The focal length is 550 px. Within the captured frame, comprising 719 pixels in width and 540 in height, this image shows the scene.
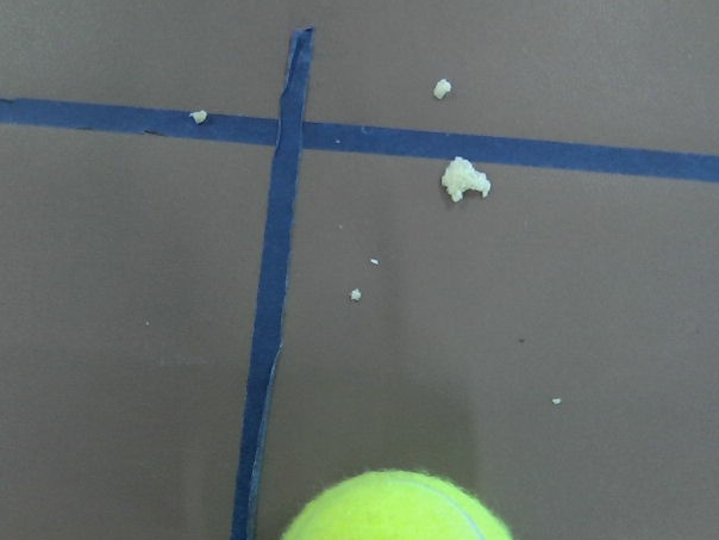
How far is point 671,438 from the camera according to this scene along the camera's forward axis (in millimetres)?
183

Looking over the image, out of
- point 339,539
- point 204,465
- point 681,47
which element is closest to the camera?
point 339,539

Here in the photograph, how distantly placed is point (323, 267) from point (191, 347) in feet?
0.170

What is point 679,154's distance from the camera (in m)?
0.196

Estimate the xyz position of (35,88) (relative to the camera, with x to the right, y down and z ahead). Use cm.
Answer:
(-11.6, -6.5, 19.6)

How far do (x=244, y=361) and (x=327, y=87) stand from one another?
3.95 inches

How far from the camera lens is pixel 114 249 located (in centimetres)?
18.8

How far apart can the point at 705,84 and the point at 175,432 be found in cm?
22.1

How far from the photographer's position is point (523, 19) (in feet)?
0.663

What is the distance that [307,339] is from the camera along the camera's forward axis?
0.185 m

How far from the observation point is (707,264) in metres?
0.191

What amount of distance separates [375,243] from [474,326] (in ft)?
0.143

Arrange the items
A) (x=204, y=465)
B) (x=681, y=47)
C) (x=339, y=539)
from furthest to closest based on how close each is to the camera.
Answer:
(x=681, y=47)
(x=204, y=465)
(x=339, y=539)

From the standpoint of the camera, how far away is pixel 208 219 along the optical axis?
19.0cm

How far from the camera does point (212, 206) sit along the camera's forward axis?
19.1 cm

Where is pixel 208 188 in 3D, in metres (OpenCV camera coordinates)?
(-0.052, -0.028, 0.192)

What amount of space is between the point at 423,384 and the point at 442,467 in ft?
0.090

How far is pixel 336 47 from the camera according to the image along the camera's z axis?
0.199 m

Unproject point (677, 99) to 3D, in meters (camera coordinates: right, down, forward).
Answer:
(0.114, -0.061, 0.199)

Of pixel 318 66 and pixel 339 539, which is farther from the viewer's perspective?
pixel 318 66

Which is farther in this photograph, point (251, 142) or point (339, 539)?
point (251, 142)

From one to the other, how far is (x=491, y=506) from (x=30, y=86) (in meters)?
0.215
